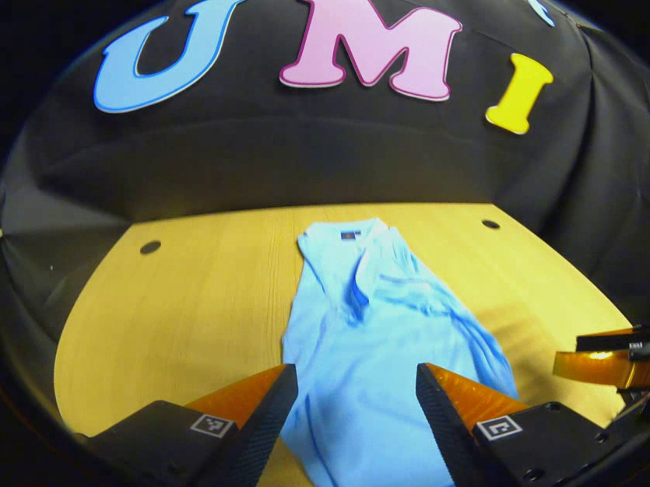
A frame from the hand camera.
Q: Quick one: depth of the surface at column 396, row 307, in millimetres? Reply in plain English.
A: The surface at column 396, row 307 sits 304 millimeters from the camera.
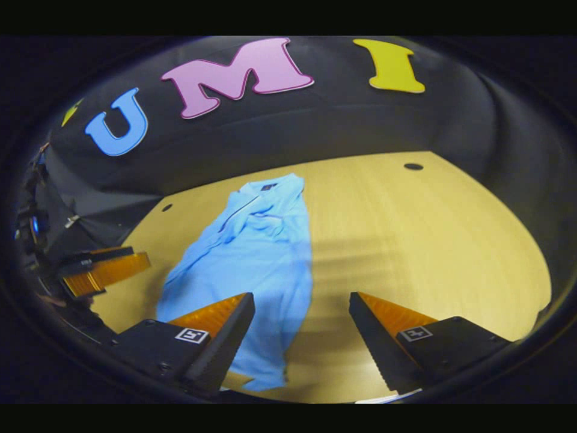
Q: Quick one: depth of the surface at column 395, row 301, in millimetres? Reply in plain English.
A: The surface at column 395, row 301 sits 166 millimeters from the camera.
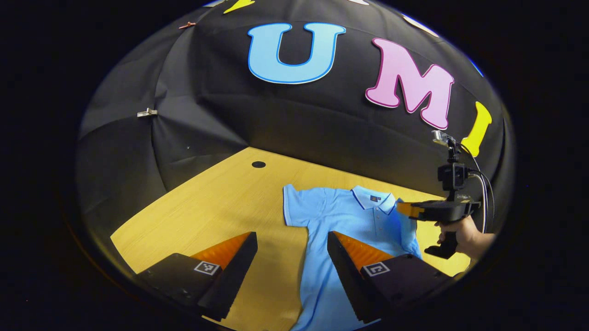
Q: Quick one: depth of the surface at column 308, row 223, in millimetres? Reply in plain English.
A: The surface at column 308, row 223 sits 311 millimeters from the camera.
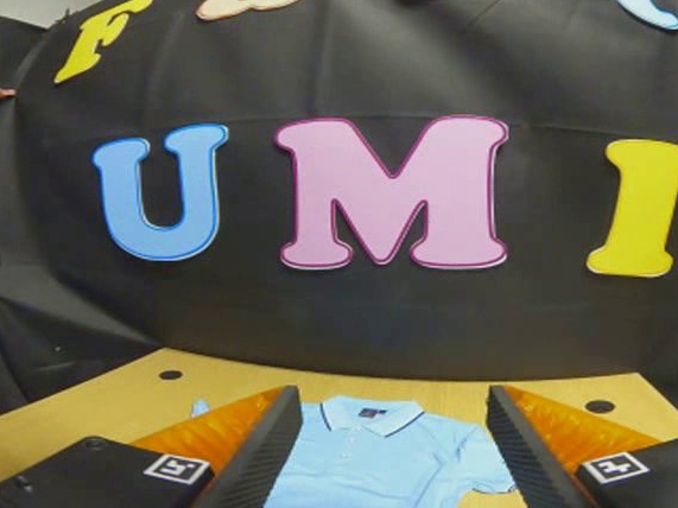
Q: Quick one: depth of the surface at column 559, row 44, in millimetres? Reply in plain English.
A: The surface at column 559, row 44 sits 350 millimeters from the camera.
